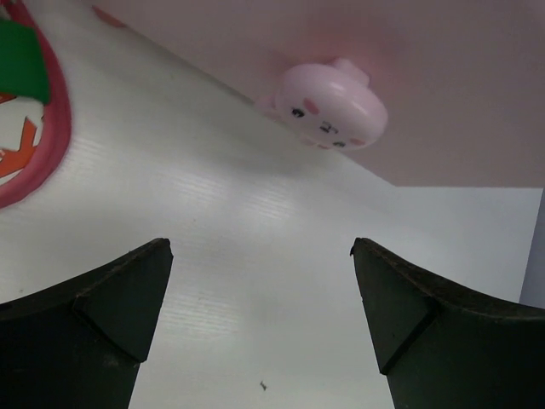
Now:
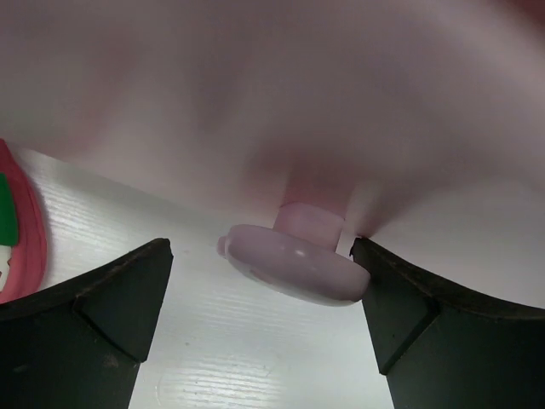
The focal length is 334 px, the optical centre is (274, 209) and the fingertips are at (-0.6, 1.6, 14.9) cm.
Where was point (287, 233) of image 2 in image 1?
[337, 69]
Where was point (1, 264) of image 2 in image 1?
[35, 119]
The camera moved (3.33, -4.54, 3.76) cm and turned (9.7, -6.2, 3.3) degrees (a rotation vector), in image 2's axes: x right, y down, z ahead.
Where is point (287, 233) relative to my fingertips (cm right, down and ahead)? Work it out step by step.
Match in image 1: (337, 69)
Lens distortion: small
With the camera's turn undone = (337, 69) rotated by (-9.7, 6.2, -3.3) degrees = (364, 125)
Shift in y = 125 − 233 = -108 px
Pixels from centre = 125 − 209 = -84 px
Depth = (focal length × move down − pixels from centre × move ahead) / shift = (334 × (-4.54) − (-84) × 3.76) / (-108) = (-1516.36 − (-315.84)) / (-108) = -1200.52 / (-108) = 11.1 cm
Right of the camera = (x − centre x) × depth / focal length = (287 − 274) × 11.1 / 334 = 0.4 cm
Down from the camera = (y − centre y) × depth / focal length = (233 − 209) × 11.1 / 334 = 0.8 cm
From the fingertips = (right, down, depth) − fingertips = (0.4, 0.8, 11.1) − (-0.6, 1.6, 14.9) = (1.0, -0.8, -3.8) cm
Between the fingers? no
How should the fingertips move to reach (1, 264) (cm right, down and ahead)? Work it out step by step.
Match in image 1: (35, 119)
Lens distortion: small
With the camera's turn undone = (35, 119) rotated by (-9.7, 6.2, -3.3) degrees = (88, 193)
Shift in x = 88 − 1 = 87 px
Pixels from centre = 88 − 274 = -186 px
Depth = (focal length × move right − pixels from centre × move ahead) / shift = (334 × 3.33 − (-186) × 3.76) / 87 = (1112.22 − (-699.36)) / 87 = 1811.58 / 87 = 20.8 cm
Right of the camera ≈ -17.3 cm
Down from the camera ≈ 3.5 cm
From the fingertips = (right, down, depth) − fingertips = (-17.3, 3.5, 20.8) − (-0.6, 1.6, 14.9) = (-16.7, 1.9, 5.9) cm
Between the fingers? no
